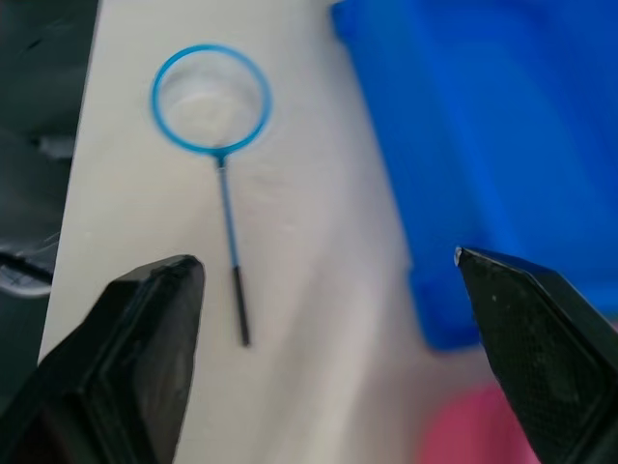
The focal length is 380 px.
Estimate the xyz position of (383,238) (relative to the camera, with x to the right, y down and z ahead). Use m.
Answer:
(0.046, 0.006, 0.231)

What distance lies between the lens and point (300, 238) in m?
0.223

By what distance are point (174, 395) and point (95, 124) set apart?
0.675 ft

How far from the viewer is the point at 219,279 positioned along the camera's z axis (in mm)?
204

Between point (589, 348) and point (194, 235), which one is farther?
point (194, 235)

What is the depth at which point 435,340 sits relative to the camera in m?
0.205

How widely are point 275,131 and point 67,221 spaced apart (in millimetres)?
131

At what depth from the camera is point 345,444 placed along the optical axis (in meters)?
0.183

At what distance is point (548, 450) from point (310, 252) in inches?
6.37

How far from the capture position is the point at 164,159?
225 millimetres

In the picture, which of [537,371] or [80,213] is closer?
[537,371]

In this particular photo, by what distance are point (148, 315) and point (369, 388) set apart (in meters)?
0.160

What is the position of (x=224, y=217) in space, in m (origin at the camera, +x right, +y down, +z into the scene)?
(-0.048, -0.006, 0.218)

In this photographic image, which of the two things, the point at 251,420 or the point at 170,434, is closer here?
the point at 170,434

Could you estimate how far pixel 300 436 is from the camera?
18.1cm

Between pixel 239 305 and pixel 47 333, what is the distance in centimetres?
9.0

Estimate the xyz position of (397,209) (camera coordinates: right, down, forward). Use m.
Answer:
(0.056, -0.012, 0.238)

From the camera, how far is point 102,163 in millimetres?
217

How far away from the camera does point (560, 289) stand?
6.8cm

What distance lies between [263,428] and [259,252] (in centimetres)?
8.9

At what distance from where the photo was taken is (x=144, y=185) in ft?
0.711
